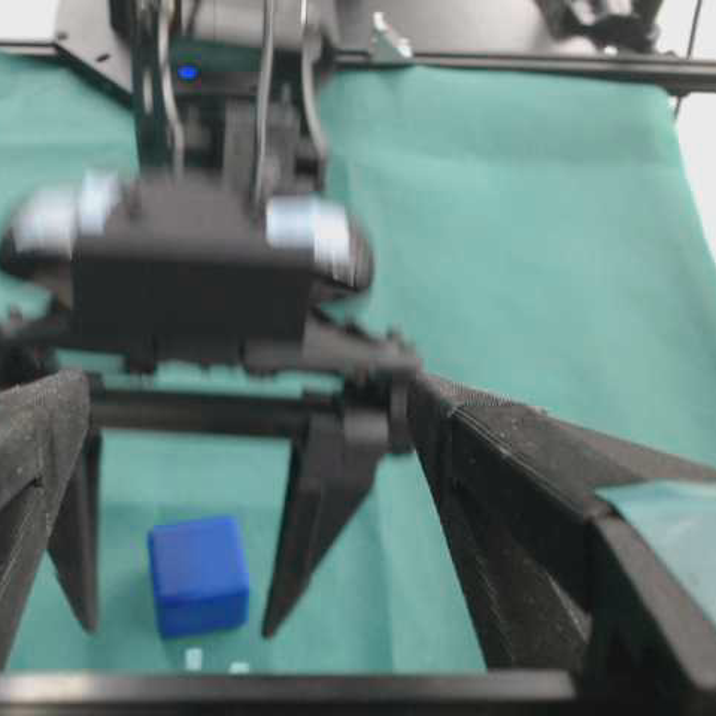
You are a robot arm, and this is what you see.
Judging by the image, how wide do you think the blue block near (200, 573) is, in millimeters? 38 millimeters
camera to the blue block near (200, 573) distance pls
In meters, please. 0.390 meters
